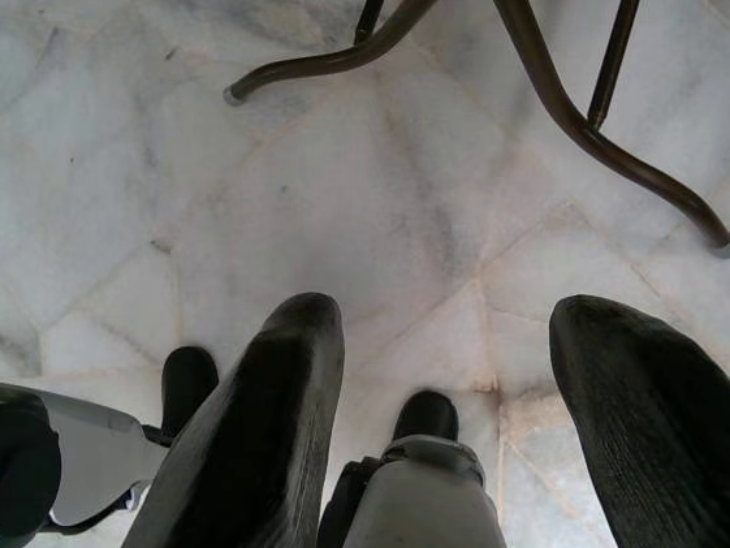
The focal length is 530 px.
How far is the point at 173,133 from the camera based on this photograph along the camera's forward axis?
71.6 cm

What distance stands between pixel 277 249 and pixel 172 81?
29.2cm

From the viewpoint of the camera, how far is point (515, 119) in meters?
0.643

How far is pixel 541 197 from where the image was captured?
625mm

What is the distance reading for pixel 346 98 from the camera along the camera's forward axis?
2.239ft

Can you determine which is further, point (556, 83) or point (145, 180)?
point (145, 180)

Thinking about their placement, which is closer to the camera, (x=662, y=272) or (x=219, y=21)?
(x=662, y=272)

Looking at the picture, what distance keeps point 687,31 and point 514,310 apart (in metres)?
0.399

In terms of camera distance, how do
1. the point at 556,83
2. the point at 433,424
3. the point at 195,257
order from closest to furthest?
the point at 556,83 → the point at 433,424 → the point at 195,257

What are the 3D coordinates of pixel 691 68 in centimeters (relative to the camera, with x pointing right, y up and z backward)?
(39.1, 24.6, -62.2)

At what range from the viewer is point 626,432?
7.0 cm

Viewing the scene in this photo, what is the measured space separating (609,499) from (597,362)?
20 millimetres

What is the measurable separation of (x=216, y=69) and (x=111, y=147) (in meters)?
0.183

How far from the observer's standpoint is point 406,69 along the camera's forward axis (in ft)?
2.212

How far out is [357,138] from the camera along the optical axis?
0.672 m

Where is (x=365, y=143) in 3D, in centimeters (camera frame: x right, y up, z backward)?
(0.0, 16.5, -67.0)

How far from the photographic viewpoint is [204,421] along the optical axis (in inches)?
2.42
